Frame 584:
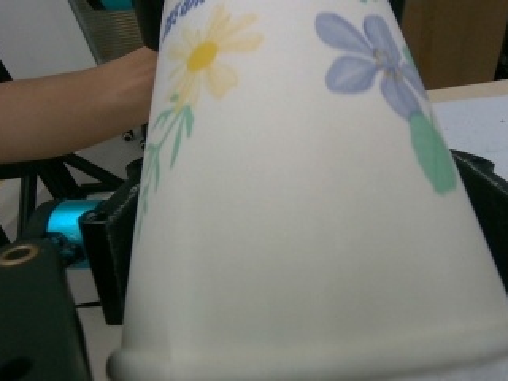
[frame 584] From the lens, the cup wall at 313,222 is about 2.1 inches away.
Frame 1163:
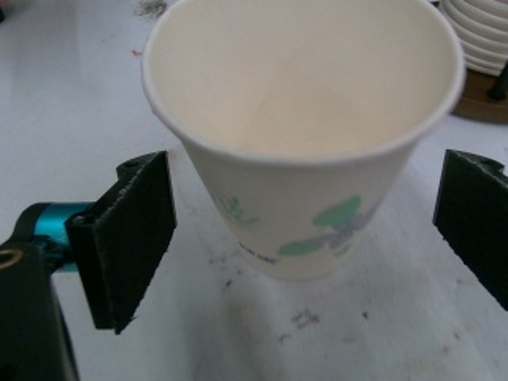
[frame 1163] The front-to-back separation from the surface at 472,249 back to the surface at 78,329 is 1.5 inches.
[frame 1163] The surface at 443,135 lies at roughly 6.4 inches from the camera.
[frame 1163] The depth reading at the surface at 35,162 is 6.8 inches.
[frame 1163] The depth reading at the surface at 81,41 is 9.2 inches.
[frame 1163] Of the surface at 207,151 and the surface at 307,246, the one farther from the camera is the surface at 307,246.
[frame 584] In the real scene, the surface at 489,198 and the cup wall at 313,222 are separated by 2.2 inches, point to point.
